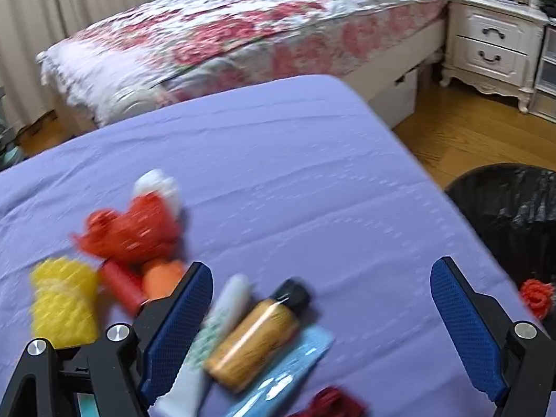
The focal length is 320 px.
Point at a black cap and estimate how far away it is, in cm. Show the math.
Pixel: (291, 293)
Endpoints: (281, 285), (308, 305)
Apparent size = √((308 - 281)² + (305 - 285)²) = 34 px
Real size ≈ 1.8 cm
Distance = focal length × real size / apparent size = 320 × 1.8 / 34 = 16.9 cm
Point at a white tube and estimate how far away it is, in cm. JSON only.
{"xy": [180, 405], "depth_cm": 12.9}
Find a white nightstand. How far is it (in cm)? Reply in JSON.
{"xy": [495, 38], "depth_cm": 138.1}
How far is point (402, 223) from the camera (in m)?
0.219
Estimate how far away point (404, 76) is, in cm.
133.1
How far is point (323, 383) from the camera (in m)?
0.142
